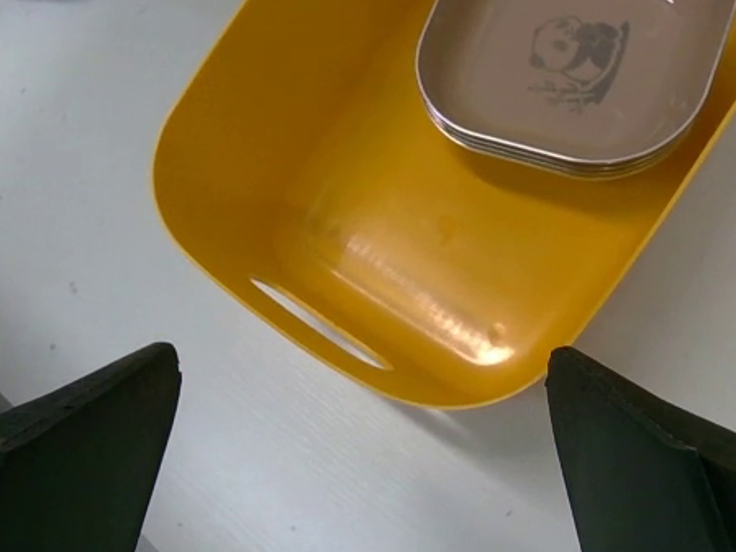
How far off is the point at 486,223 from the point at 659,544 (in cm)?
27.7

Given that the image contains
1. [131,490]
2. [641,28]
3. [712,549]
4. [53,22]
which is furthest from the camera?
[53,22]

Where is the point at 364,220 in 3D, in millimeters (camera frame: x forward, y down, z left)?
(377, -32, 2)

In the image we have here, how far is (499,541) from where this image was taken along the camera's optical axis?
314 mm

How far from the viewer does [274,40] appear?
1.056 feet

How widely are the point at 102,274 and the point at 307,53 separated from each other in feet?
0.661

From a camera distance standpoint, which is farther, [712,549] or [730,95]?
[730,95]

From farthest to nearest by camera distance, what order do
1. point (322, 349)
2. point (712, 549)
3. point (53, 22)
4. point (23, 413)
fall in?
point (53, 22), point (322, 349), point (23, 413), point (712, 549)

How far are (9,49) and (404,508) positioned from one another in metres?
0.459

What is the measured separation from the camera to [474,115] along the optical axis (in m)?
0.344

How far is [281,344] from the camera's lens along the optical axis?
37.5 cm

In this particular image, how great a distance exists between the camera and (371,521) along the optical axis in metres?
0.334

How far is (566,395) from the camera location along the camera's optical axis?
0.434 ft

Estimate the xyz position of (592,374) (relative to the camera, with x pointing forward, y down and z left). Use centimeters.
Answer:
(11.9, 1.8, -4.2)

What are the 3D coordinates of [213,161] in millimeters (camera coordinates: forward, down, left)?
(322, -57, 76)

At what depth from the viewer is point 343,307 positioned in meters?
0.362

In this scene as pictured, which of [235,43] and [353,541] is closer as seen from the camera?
[235,43]

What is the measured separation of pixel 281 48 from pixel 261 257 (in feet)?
0.363

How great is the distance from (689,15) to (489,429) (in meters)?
0.232

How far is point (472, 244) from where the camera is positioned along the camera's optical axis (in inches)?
13.94

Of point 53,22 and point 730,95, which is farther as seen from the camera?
point 53,22

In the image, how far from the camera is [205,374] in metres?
0.384

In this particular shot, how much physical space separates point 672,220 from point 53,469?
31.7cm
